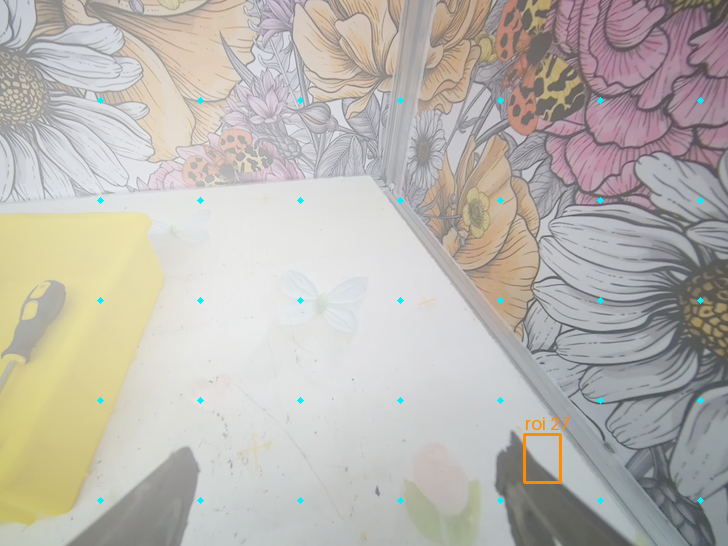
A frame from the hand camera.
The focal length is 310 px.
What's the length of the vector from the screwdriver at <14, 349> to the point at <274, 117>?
~16.9 inches.
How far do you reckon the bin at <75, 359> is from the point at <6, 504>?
~2.8 inches.
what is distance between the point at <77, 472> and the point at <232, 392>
~4.0 inches.
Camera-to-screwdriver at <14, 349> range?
~9.2 inches.
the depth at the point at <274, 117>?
~20.0 inches.
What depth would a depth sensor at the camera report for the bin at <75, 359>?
~7.1 inches.
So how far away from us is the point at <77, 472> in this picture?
~7.1 inches.
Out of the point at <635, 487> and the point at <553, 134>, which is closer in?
The point at <635, 487>.
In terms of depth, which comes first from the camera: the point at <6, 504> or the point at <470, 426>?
The point at <6, 504>.
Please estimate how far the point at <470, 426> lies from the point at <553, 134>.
~10.8 inches.
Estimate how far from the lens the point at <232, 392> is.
~9.7 inches.
